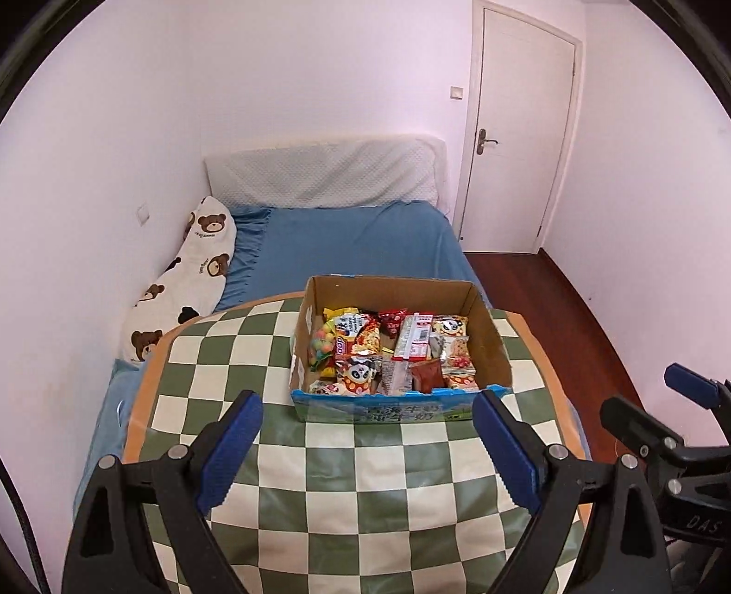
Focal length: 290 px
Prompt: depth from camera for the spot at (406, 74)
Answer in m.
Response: 1.35 metres

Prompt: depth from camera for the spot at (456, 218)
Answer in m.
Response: 2.10 metres

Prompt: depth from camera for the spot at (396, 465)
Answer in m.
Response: 0.41 metres

